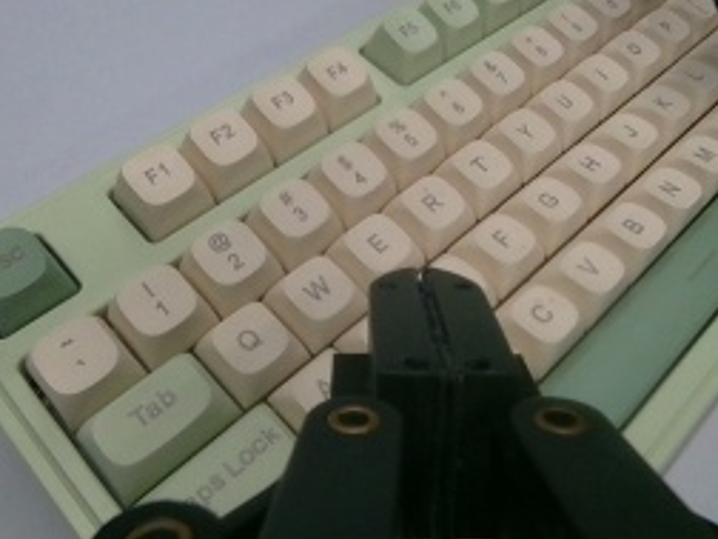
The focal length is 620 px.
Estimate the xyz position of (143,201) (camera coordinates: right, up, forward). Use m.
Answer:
(-0.049, 0.015, 0.140)

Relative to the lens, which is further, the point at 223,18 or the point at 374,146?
the point at 223,18

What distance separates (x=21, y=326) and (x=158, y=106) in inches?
4.21

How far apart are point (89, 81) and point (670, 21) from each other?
0.198m

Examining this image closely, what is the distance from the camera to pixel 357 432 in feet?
0.217

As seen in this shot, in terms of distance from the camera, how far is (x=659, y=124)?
7.01 inches

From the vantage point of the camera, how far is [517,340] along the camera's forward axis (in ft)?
0.439

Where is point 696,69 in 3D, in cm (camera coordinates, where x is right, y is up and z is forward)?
(10.4, 6.1, 19.2)

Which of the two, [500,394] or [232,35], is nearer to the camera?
[500,394]

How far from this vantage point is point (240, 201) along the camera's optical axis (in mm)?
153

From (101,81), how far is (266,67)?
5.8cm

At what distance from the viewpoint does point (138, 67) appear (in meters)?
0.225

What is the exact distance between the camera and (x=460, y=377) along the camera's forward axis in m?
0.072

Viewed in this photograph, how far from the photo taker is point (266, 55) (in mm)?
232

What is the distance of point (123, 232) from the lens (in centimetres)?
14.6

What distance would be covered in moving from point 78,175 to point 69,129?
0.85 inches

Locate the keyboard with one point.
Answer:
(180, 158)
